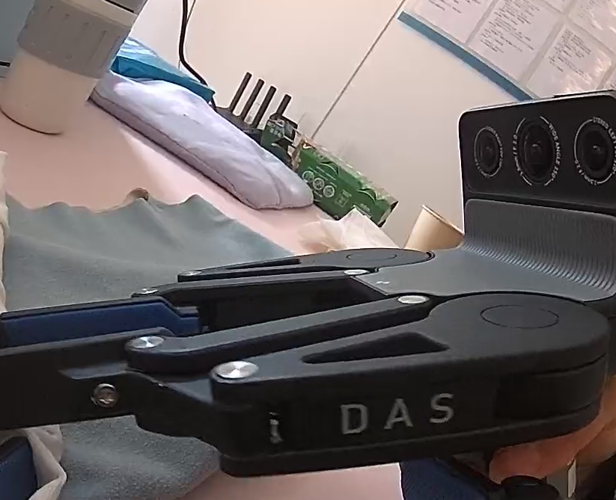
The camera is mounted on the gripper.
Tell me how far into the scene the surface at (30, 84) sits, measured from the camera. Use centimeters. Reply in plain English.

Somewhere near 37 cm.

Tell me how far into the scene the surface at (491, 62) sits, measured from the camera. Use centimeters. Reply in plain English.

Somewhere near 184 cm.

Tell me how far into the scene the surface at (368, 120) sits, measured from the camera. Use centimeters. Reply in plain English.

Somewhere near 196 cm.

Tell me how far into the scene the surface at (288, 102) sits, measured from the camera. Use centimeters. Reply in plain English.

Somewhere near 199 cm.

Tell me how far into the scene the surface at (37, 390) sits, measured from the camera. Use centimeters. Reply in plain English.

Somewhere near 11 cm.

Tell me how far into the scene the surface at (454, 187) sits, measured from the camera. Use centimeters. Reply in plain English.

Somewhere near 193 cm.

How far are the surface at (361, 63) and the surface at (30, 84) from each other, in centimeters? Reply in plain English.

approx 172 cm

